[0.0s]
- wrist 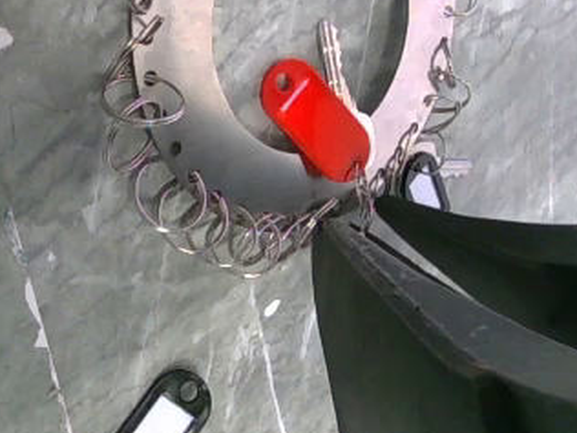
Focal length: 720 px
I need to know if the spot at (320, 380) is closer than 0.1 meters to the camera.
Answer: nope
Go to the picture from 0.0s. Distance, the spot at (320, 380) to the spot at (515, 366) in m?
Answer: Best guess: 0.226 meters.
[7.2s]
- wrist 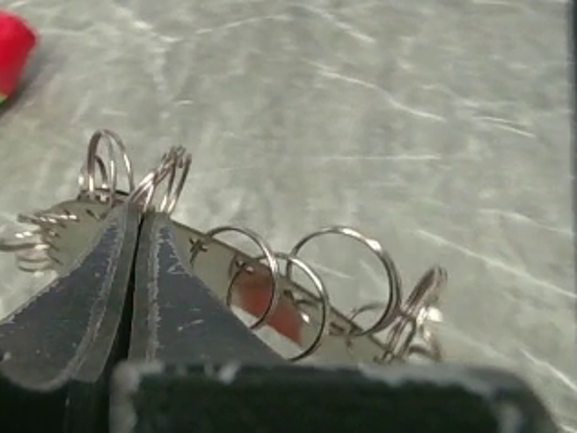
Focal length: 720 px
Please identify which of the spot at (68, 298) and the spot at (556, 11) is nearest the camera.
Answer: It's the spot at (68, 298).
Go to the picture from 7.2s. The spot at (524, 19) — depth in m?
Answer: The camera is 0.556 meters from the spot at (524, 19).
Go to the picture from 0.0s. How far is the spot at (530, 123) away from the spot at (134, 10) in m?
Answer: Straight line: 0.241 meters.
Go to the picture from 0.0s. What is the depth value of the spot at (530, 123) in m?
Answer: It's 0.367 meters away.
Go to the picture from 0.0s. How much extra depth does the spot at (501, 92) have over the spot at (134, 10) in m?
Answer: by 0.154 meters
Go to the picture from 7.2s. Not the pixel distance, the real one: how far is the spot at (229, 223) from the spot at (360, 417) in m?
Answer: The distance is about 0.455 meters.
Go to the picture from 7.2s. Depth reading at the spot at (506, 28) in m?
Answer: Approximately 0.553 meters.
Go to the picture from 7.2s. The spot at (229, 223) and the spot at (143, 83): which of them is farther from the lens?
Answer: The spot at (143, 83).
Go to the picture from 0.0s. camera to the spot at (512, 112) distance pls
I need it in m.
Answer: Approximately 0.351 meters.
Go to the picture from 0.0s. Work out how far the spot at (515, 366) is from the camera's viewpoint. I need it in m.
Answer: Roughly 0.081 meters from the viewpoint.
